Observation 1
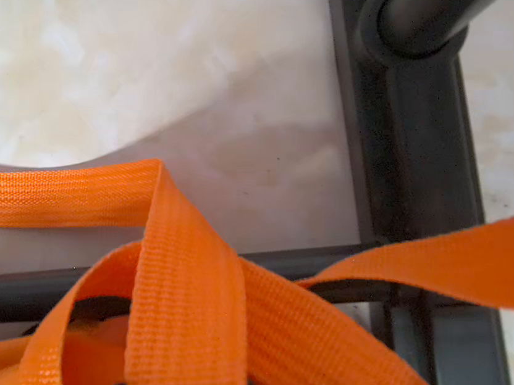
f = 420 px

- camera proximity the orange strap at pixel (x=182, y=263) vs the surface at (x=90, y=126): The orange strap at pixel (x=182, y=263).
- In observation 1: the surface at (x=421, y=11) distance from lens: 127 millimetres.
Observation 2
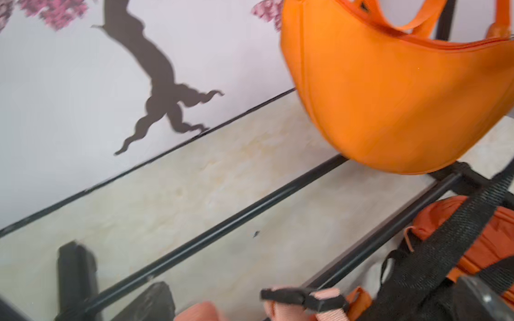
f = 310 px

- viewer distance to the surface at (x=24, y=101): 569 millimetres.
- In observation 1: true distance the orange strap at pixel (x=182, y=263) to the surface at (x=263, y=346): 27 millimetres.
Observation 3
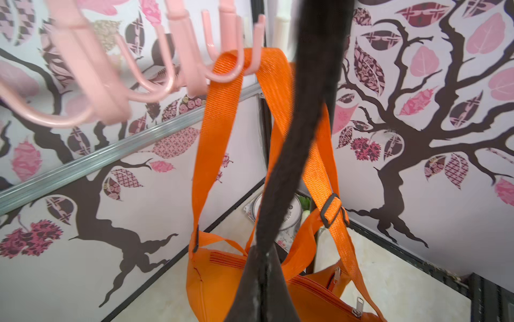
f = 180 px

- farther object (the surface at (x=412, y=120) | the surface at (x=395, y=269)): The surface at (x=395, y=269).
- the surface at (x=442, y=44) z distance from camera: 366 millimetres.
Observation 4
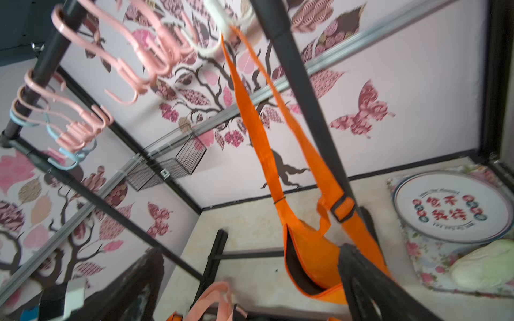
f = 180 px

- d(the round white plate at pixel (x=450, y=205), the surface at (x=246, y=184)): 682 millimetres.
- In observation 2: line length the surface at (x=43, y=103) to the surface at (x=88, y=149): 109 millimetres.
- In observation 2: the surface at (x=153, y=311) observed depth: 96 millimetres.
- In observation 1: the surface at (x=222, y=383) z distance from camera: 86 millimetres.
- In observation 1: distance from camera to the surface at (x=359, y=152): 174 millimetres.
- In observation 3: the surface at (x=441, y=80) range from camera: 387 millimetres.
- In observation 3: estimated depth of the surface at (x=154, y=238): 594 millimetres.
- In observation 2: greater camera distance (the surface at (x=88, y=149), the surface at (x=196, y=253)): The surface at (x=88, y=149).
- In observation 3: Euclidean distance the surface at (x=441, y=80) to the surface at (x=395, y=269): 500 millimetres.
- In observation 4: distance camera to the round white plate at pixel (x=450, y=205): 451 millimetres.
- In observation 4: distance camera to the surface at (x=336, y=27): 469 millimetres.
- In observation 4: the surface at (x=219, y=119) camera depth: 660 millimetres.
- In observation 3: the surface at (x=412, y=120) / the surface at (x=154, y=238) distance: 822 millimetres.
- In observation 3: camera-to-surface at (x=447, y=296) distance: 482 millimetres.
